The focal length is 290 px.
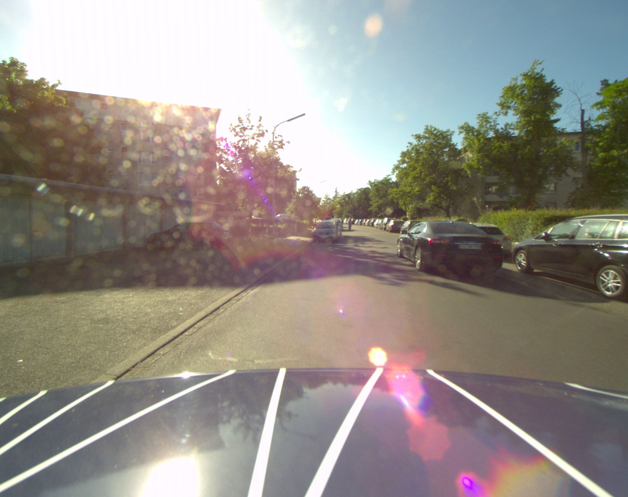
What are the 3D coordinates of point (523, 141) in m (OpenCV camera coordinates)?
(23.50, -12.23, 34.60)

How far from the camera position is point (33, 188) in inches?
319

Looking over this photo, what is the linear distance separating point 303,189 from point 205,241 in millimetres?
36574

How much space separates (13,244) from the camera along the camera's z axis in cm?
816

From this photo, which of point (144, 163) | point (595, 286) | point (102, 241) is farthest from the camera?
point (144, 163)

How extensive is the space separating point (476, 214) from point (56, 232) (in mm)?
51224

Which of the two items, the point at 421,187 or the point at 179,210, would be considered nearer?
the point at 179,210

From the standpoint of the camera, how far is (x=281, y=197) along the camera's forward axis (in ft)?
118

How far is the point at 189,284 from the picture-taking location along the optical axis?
7166 millimetres

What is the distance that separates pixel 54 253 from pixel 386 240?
18.9 m

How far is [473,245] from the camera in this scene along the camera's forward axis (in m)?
6.49

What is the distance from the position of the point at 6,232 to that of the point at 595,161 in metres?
47.2

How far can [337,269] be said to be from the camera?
981 cm

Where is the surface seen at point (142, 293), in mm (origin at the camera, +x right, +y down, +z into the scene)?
(-3878, 1005, 6117)

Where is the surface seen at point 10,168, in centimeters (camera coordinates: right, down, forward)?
(-1661, -427, 1354)

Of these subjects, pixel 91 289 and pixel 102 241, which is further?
pixel 102 241

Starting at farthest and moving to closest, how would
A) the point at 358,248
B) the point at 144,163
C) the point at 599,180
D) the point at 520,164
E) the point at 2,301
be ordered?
the point at 520,164 → the point at 144,163 → the point at 599,180 → the point at 358,248 → the point at 2,301

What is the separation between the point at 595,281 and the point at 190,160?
38.3 m

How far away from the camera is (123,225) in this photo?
41.4 ft

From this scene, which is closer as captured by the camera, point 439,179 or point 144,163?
point 144,163

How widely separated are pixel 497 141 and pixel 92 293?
145 ft

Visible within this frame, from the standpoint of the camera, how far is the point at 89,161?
100 feet

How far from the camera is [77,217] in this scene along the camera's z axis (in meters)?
10.3
